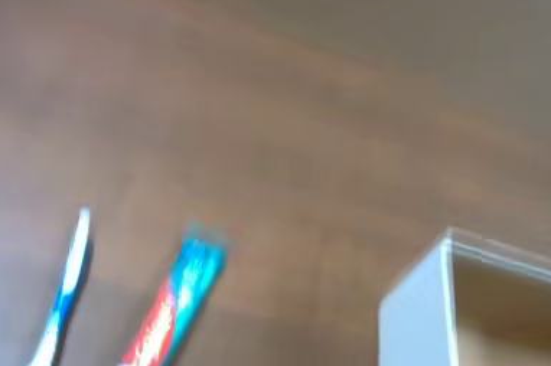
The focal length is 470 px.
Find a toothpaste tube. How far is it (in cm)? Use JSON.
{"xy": [185, 290], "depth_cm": 32.3}
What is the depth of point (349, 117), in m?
0.53
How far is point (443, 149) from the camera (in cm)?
57.0
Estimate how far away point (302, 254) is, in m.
0.40
